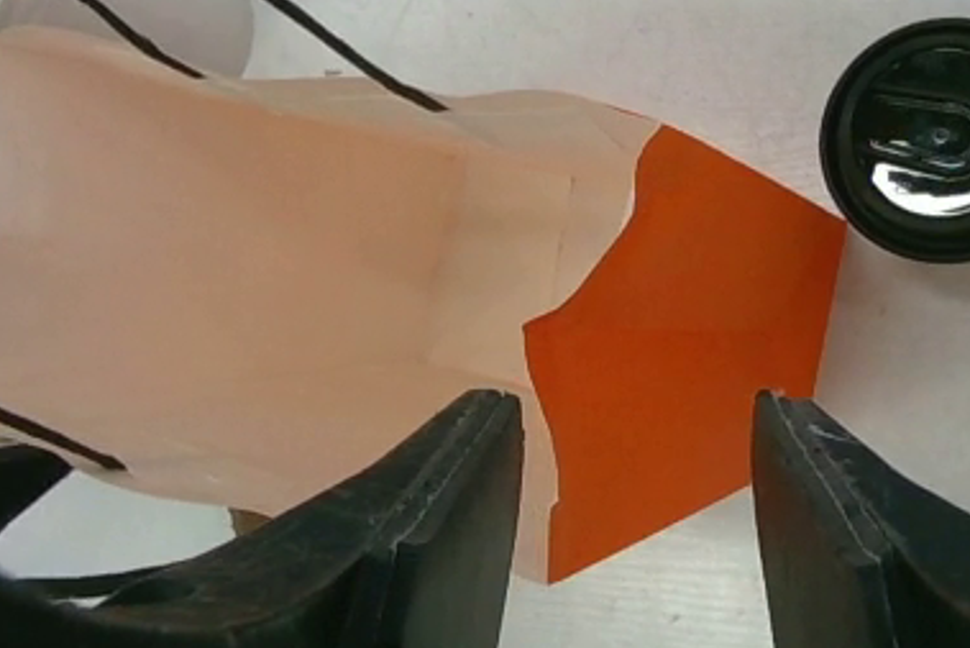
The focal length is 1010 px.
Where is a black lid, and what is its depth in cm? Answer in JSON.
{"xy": [953, 129], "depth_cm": 34.6}
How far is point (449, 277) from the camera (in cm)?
51.1
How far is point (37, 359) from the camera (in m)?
0.292
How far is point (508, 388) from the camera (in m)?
0.497
